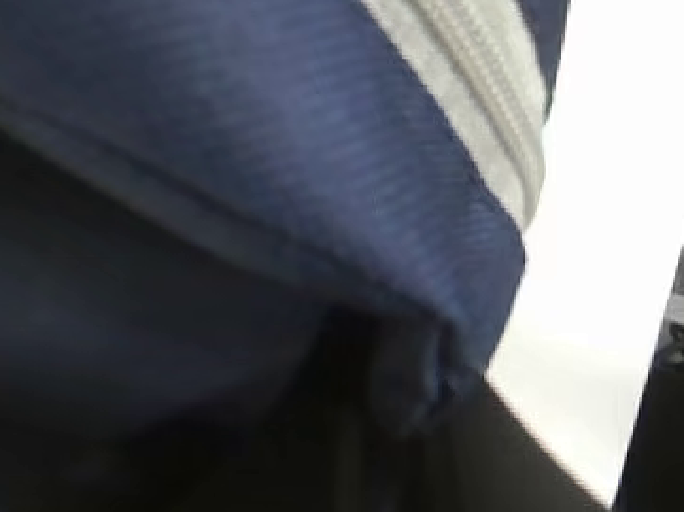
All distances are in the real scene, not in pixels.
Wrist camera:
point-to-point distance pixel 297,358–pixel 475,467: 3.0 cm
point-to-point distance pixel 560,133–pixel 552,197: 2.6 cm
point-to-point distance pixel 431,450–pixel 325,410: 1.2 cm
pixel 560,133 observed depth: 34.5 cm
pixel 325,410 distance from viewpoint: 9.2 cm
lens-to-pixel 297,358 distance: 10.6 cm
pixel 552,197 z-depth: 34.0 cm
